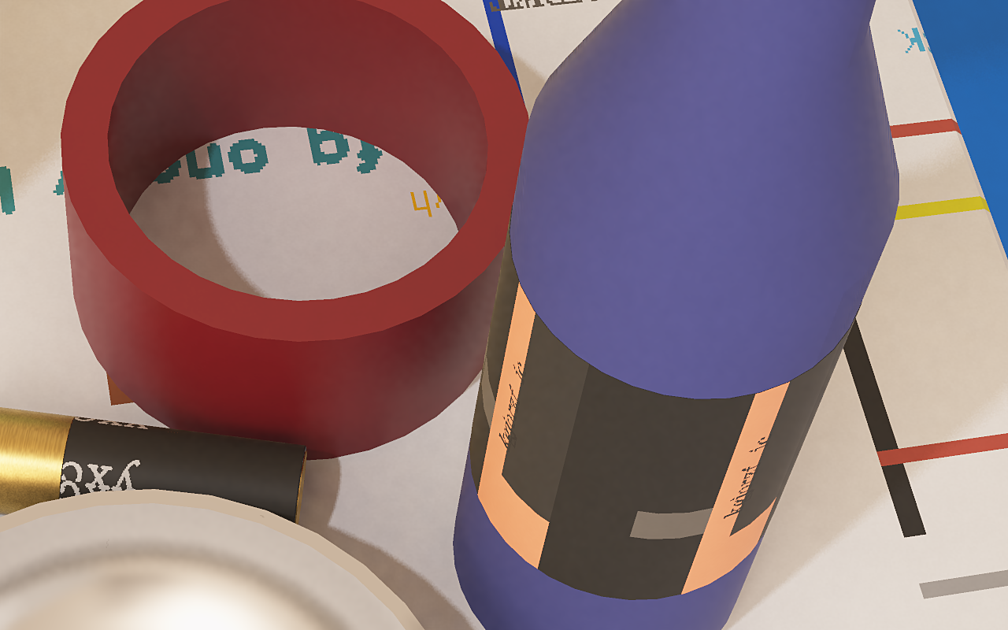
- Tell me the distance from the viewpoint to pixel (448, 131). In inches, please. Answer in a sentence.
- It's roughly 20.9 inches from the lens.
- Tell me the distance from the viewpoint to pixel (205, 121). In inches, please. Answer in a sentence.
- It's roughly 21.5 inches from the lens.
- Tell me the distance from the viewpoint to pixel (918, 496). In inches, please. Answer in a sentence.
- It's roughly 20.6 inches from the lens.
